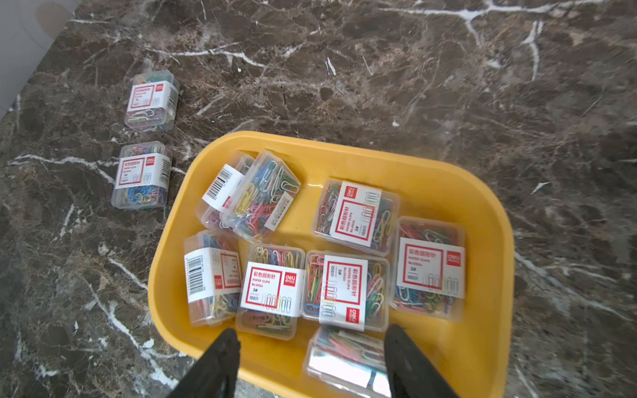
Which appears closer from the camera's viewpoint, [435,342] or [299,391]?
[299,391]

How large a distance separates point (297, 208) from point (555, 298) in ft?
0.735

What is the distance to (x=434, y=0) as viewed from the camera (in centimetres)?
29.7

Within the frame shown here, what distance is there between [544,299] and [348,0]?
0.361 metres

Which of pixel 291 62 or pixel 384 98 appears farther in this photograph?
pixel 291 62

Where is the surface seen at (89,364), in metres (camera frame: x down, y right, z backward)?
(0.157, -0.234, -0.244)

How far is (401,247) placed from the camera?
19.9 cm

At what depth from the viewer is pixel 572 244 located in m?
0.209

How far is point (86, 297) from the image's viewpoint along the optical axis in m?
0.264

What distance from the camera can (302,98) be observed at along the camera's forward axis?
0.289 meters

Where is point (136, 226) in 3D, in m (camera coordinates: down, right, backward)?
(0.030, -0.209, -0.278)

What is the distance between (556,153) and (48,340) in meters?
0.540

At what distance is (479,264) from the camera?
185mm

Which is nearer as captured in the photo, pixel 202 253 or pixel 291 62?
pixel 202 253

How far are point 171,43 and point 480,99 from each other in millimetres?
404

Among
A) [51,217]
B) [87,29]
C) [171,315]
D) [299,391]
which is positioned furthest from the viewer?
[87,29]

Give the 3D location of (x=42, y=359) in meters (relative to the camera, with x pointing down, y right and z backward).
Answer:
(0.159, -0.293, -0.253)

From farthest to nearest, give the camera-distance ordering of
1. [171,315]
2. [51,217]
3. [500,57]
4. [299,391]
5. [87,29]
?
[87,29] > [51,217] > [500,57] > [171,315] > [299,391]

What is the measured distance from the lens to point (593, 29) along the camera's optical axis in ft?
0.842

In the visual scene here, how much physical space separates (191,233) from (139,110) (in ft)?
0.612

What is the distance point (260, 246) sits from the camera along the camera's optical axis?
22.0cm

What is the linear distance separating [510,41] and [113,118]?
49.0 centimetres

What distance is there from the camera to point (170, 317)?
0.601ft
